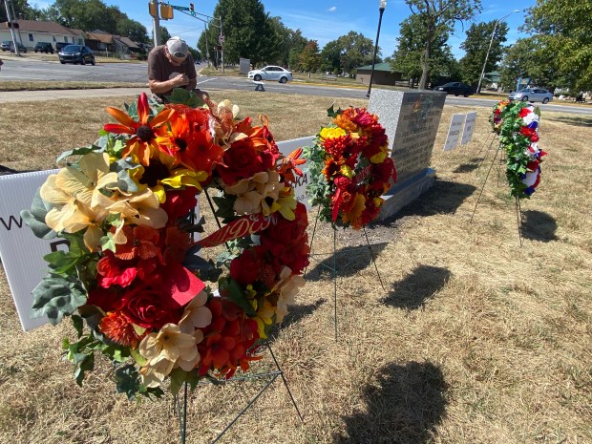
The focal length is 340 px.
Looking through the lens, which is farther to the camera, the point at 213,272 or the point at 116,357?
the point at 213,272

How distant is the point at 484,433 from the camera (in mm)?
2107

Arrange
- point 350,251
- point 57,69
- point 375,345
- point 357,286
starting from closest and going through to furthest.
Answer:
1. point 375,345
2. point 357,286
3. point 350,251
4. point 57,69

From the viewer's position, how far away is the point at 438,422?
2.14 meters

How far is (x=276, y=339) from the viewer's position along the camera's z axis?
2.67 metres

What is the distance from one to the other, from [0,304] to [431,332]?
11.5ft

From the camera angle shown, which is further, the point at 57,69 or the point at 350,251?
the point at 57,69

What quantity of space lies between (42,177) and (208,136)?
1.95 metres

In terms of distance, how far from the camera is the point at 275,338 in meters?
2.68

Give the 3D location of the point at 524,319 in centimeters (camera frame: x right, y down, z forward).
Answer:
(206, 88, 310)

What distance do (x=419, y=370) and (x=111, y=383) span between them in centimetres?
210

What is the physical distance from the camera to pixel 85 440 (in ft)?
6.18

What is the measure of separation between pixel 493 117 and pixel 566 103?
37.8m

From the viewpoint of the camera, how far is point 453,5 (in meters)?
21.5

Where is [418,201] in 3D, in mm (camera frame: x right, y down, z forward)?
(2090, -342, 5855)

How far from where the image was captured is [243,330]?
124 centimetres

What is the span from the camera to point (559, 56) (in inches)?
539

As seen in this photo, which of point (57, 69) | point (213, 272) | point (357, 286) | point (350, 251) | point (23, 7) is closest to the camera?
point (213, 272)

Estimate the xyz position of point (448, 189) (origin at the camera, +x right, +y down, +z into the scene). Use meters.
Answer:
(2.91, -0.62, 6.58)

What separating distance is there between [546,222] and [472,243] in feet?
5.88

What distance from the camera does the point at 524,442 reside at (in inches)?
81.7

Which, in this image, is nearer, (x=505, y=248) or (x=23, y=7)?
(x=505, y=248)

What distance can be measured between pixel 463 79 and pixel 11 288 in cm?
5118
